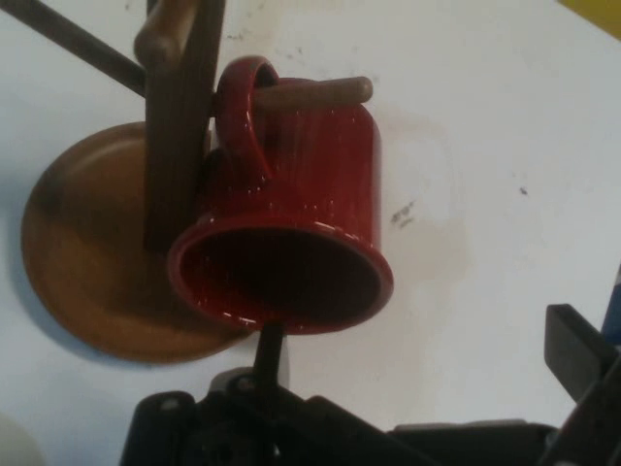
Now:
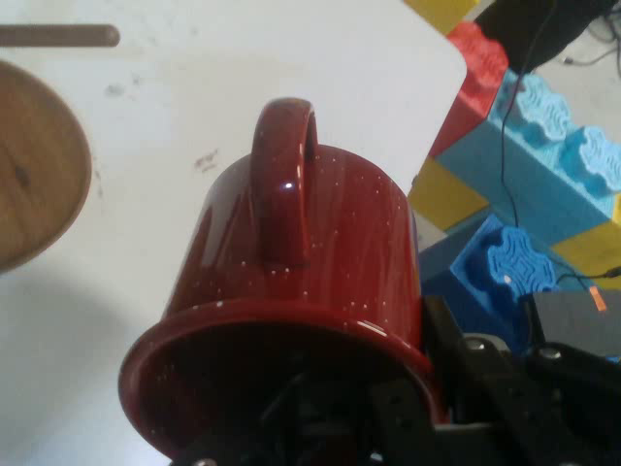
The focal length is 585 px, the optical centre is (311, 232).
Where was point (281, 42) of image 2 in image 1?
[464, 79]
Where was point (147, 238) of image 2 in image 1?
hidden
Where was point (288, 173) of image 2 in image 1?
moved
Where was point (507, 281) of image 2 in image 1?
out of view
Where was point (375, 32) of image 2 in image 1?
[563, 56]
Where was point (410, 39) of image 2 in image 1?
[603, 59]
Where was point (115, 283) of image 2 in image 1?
[325, 361]
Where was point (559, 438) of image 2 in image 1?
on the gripper
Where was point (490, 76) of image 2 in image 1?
out of view
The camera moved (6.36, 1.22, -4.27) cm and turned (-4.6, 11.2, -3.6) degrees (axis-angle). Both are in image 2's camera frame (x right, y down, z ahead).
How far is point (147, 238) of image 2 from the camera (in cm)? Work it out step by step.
Same point in image 1: hidden, so can't triangulate
Estimated depth ≈ 39.6 cm
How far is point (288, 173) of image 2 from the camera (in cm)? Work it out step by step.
Same point in image 1: it moved, so can't triangulate
Estimated depth ≈ 13.1 cm
